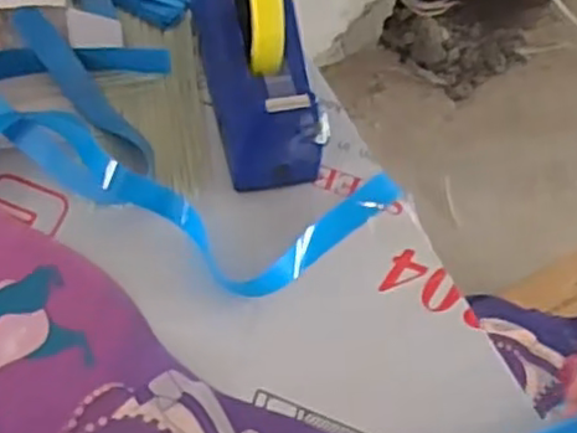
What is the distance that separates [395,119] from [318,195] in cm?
64.0

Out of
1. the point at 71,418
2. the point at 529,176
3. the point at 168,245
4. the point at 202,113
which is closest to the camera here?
the point at 71,418

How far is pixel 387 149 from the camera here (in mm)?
1227

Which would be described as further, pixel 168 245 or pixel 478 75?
pixel 478 75

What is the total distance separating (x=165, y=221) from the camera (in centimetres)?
61.4

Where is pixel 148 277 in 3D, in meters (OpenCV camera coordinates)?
(-0.105, 0.046, 0.593)

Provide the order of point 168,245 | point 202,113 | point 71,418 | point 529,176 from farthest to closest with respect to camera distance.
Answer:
point 529,176 > point 202,113 > point 168,245 > point 71,418

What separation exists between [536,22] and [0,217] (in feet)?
3.502

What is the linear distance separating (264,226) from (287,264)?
0.127 feet

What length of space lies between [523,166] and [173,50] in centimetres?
69.5

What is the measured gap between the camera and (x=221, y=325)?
0.578m

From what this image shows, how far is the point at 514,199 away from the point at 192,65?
65.3 centimetres

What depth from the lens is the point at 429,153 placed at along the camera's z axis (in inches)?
48.69

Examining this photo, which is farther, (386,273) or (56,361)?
(386,273)

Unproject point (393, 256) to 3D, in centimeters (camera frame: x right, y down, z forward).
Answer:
(8.0, 3.1, 63.2)

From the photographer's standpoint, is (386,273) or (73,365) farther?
(386,273)

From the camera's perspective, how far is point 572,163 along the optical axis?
124.6cm

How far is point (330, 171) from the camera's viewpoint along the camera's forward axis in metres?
0.671

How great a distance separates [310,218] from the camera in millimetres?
635

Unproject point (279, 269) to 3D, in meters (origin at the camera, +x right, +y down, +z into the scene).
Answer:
(-0.007, 0.040, 0.603)

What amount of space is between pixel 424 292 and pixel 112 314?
0.769ft

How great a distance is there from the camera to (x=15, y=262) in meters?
0.594

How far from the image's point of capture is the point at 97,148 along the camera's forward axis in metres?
0.609
